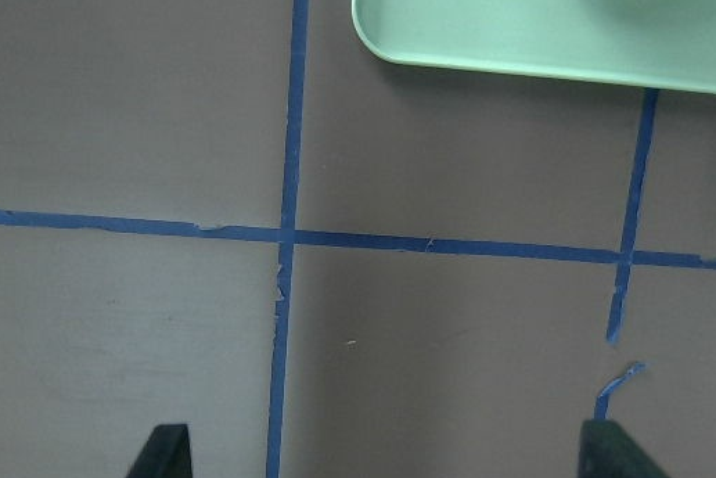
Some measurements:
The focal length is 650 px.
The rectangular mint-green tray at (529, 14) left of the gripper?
No.
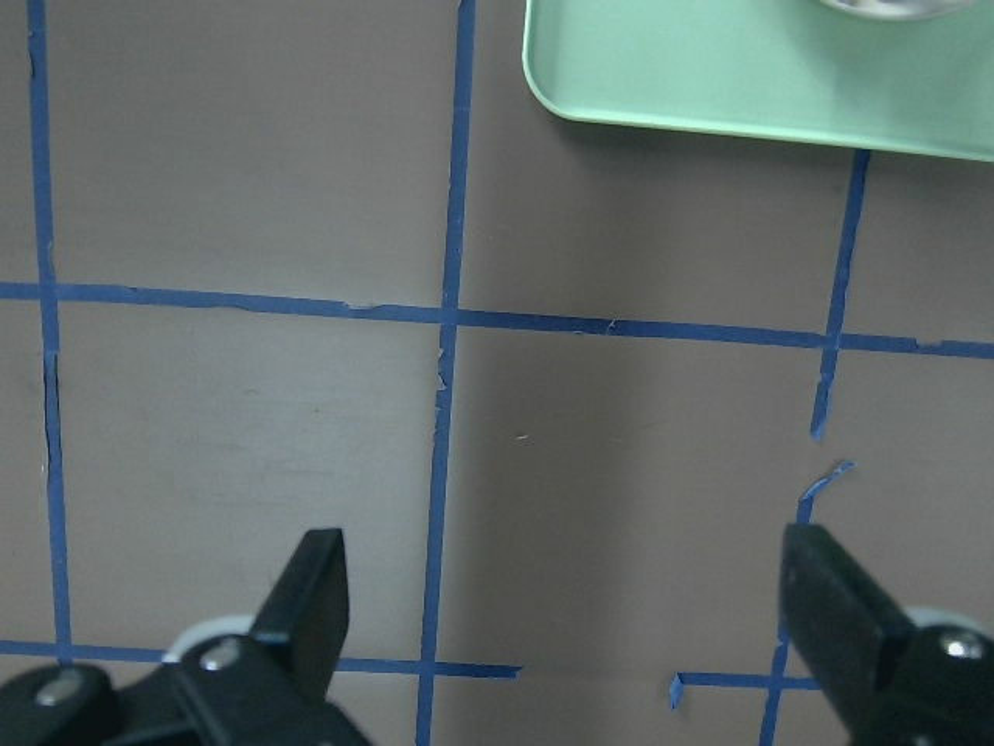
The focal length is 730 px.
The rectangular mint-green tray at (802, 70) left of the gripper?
No.
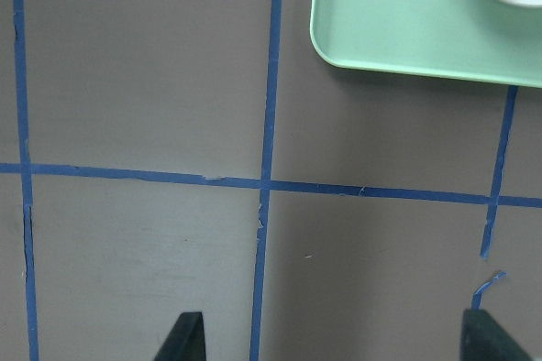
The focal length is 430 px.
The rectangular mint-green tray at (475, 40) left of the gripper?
No.
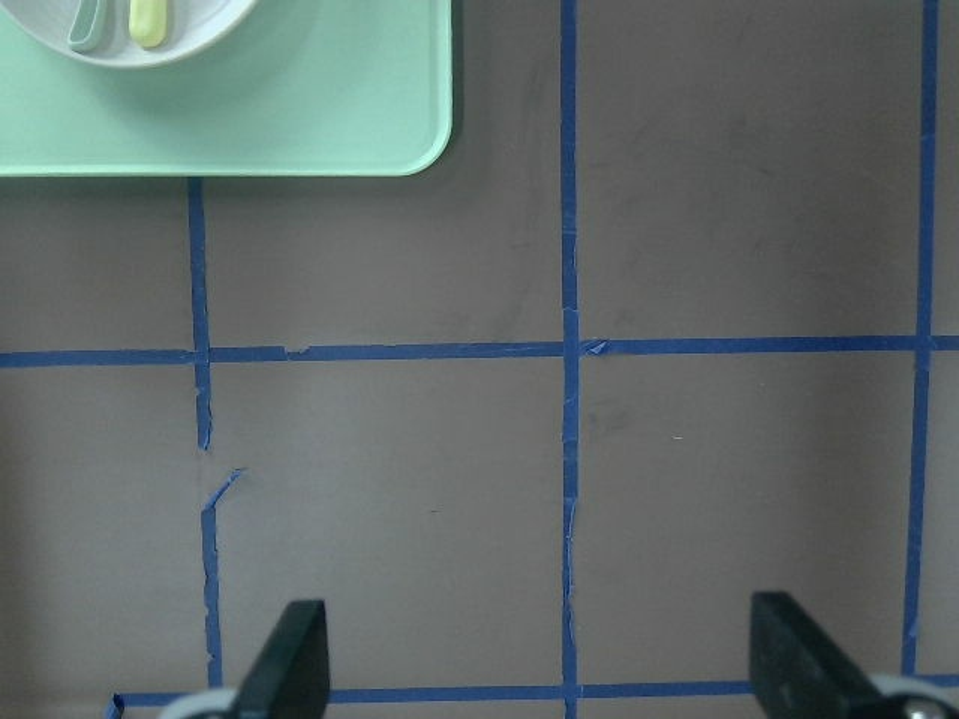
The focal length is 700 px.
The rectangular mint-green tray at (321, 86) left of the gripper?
Yes.
